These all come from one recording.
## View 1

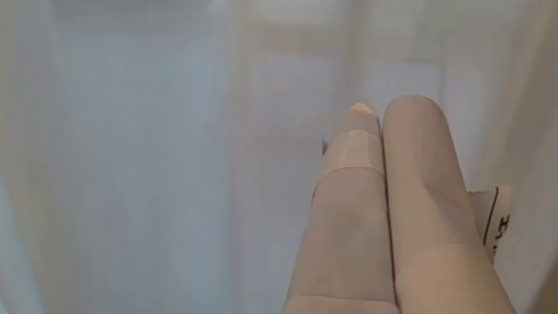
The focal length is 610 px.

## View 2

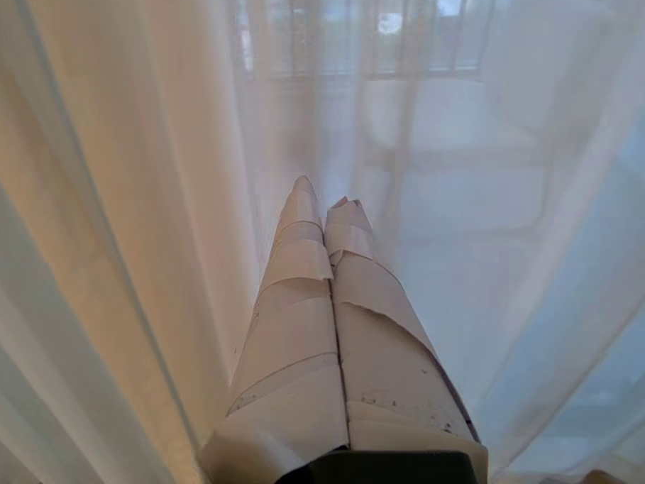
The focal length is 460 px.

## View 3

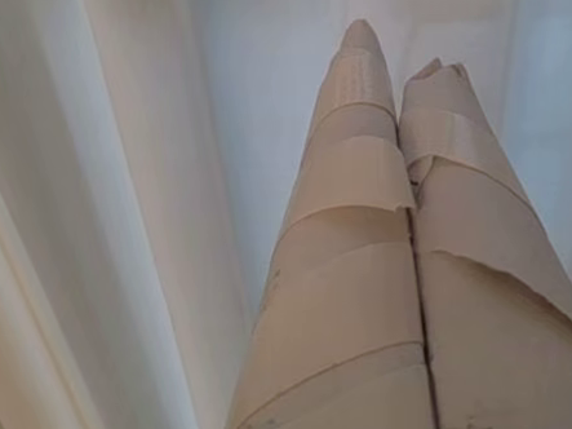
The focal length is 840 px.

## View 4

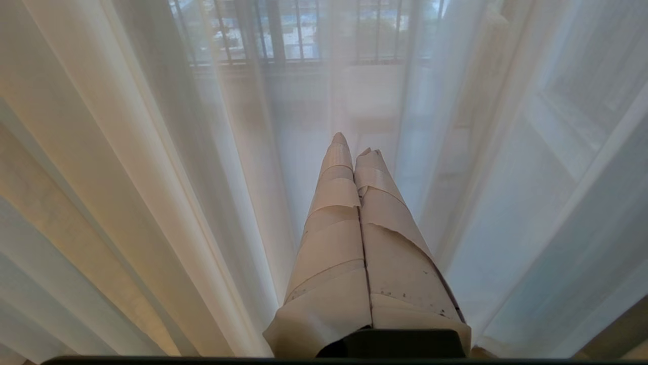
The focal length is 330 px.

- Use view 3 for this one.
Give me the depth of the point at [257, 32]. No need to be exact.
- The point at [257, 32] has a depth from the camera of 0.59 meters.
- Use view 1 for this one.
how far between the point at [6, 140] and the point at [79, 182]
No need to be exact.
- The actual distance between the point at [6, 140] and the point at [79, 182] is close to 0.09 meters.
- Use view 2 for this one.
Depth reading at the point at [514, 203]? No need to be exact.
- The point at [514, 203] lies at roughly 0.65 meters from the camera.
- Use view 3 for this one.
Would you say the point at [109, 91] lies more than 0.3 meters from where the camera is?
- Yes.
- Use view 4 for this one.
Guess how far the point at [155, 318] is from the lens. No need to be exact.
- The scene depth at the point at [155, 318] is 0.81 meters.
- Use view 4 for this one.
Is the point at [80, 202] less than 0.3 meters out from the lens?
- No.
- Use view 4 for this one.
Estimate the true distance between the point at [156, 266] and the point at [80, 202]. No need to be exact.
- The straight-line distance between the point at [156, 266] and the point at [80, 202] is 0.23 meters.
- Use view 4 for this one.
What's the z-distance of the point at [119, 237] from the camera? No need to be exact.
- The point at [119, 237] sits 0.63 meters from the camera.
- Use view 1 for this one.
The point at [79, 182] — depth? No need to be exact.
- The estimated depth of the point at [79, 182] from the camera is 0.71 meters.
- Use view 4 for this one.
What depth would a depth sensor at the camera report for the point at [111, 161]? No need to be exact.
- The point at [111, 161] is at a depth of 0.55 meters.
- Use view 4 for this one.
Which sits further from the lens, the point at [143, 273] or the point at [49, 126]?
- Between the point at [49, 126] and the point at [143, 273], the more distant from the lens is the point at [143, 273].
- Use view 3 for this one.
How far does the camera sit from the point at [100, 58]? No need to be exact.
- The z-distance from the camera to the point at [100, 58] is 0.61 meters.
